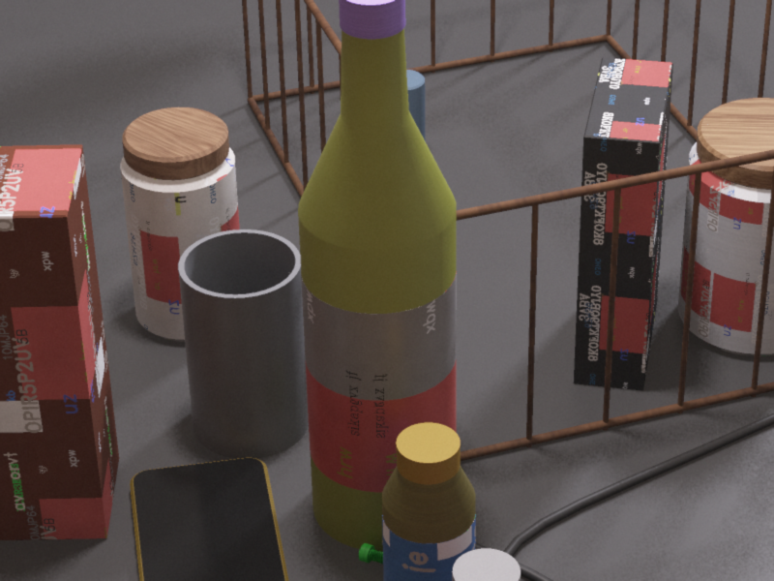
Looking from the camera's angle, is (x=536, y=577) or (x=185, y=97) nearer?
(x=536, y=577)

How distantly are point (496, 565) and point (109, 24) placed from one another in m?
0.762

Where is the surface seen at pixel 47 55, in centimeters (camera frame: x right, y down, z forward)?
(-24.9, -17.2, 152.3)

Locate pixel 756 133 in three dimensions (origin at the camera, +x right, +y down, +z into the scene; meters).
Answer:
(0.206, -0.088, 1.160)

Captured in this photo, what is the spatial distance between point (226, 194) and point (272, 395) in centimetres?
13.2

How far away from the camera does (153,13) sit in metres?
1.576

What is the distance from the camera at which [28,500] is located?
106.7 cm

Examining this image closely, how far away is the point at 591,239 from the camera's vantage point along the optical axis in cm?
112.7

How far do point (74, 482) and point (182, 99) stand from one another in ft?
1.533

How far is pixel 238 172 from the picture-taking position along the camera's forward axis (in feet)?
4.534

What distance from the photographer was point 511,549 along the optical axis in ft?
3.486

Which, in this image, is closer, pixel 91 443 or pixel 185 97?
pixel 91 443

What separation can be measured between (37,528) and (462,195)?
405mm

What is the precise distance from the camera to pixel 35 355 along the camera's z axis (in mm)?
1015

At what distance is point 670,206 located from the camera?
4.389 feet

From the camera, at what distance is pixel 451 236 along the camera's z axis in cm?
98.9

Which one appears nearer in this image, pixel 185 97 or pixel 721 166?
pixel 721 166
